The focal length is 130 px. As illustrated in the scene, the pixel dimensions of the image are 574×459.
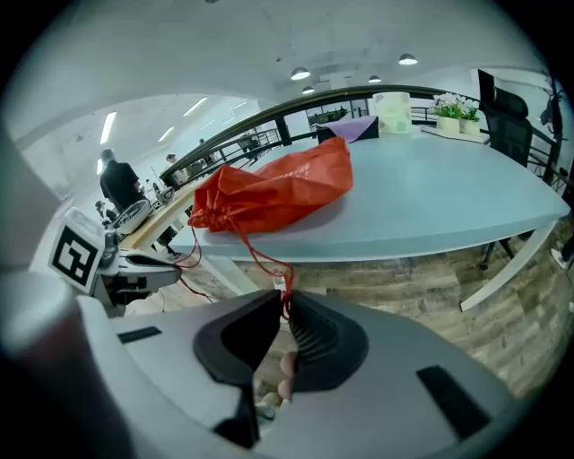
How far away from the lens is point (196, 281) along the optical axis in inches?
46.39

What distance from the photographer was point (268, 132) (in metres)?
4.345

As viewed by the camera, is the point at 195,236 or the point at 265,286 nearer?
the point at 195,236

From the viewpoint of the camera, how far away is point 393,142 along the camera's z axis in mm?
331

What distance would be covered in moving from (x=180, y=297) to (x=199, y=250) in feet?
4.682

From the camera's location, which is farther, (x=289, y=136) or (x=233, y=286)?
(x=289, y=136)

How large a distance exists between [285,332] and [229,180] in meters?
0.845

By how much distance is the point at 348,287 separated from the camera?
0.752 metres

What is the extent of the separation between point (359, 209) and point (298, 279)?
0.851m

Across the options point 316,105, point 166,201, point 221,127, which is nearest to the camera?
point 316,105

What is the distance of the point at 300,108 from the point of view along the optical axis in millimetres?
669

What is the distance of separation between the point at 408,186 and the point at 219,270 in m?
0.432

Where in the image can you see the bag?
(274, 197)

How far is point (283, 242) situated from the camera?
151 mm

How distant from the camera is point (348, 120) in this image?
0.413m

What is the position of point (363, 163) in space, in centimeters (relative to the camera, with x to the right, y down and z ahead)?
(17.1, -13.6, 25.8)

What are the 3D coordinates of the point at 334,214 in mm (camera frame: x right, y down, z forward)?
(61, -13, 161)

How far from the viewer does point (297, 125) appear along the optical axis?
5.547 m
